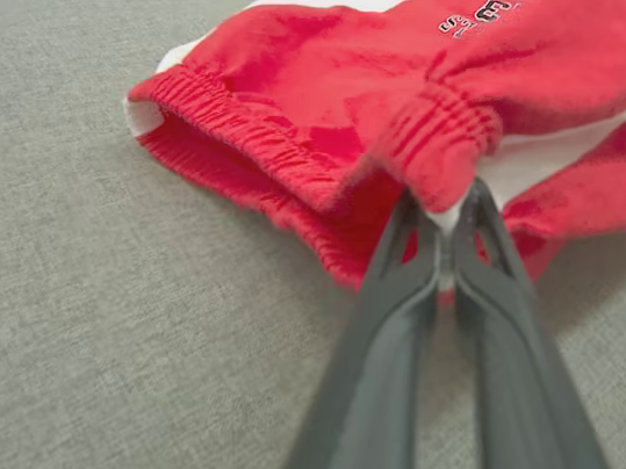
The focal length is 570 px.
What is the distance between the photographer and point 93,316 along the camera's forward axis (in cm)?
18.8

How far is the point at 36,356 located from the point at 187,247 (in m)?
0.054

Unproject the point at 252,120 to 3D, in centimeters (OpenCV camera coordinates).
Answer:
(-2.2, -4.3, 21.4)

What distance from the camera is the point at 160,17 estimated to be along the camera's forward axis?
0.328 metres

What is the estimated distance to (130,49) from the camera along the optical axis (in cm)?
29.6

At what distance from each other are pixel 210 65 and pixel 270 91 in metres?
0.025

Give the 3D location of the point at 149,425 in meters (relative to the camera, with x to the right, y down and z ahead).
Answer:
(-0.042, 0.050, 0.168)

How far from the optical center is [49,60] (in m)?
0.282

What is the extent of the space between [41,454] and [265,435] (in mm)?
54

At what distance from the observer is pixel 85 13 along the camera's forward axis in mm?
327

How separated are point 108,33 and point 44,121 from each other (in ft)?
0.278

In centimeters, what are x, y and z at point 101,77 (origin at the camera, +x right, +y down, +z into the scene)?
(-9.6, -7.3, 27.5)

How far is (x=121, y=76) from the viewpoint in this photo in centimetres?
27.7

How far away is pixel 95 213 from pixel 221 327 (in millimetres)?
65

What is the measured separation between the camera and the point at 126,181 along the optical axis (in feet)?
0.748

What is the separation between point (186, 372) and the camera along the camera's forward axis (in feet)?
0.586

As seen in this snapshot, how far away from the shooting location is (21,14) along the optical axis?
0.323 meters
